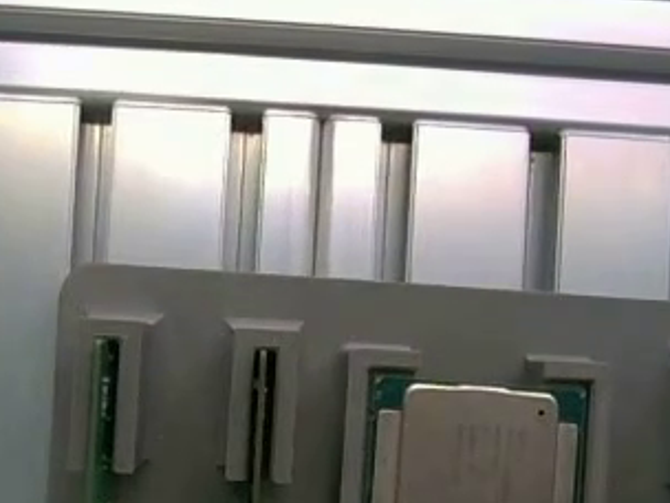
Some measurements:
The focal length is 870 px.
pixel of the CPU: (472, 473)
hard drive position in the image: not in view
